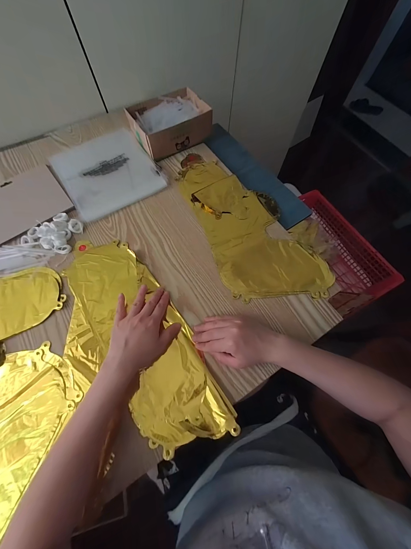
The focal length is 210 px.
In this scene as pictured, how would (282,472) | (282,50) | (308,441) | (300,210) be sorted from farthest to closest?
(282,50), (300,210), (308,441), (282,472)

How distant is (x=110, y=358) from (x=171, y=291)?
154mm

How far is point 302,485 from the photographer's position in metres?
0.239

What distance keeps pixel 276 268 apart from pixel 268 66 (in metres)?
1.390

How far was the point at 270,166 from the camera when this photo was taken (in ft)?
4.890

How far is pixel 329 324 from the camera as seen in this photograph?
39.6 cm

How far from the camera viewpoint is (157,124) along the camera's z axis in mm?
541

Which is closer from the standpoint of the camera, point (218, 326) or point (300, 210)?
point (218, 326)

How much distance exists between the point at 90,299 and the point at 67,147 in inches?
17.41

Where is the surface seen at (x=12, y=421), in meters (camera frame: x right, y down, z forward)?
(-0.297, 0.227, 0.330)

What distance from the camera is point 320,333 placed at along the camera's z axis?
0.390 meters

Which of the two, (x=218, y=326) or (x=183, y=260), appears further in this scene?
(x=183, y=260)

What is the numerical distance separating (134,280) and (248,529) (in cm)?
37.7

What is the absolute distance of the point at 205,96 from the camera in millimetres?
865

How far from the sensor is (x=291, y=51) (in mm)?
1084

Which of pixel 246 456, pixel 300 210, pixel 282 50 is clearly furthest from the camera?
pixel 282 50

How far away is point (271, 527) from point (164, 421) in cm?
17.5

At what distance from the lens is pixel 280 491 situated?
0.252 m

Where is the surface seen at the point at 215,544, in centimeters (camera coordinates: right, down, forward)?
(1.0, 28.1, 22.3)

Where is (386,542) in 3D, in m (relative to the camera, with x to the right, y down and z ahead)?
(0.146, 0.216, 0.173)

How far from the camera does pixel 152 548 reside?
657 mm

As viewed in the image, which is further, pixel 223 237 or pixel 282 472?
pixel 223 237

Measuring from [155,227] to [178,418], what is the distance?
36.6 centimetres
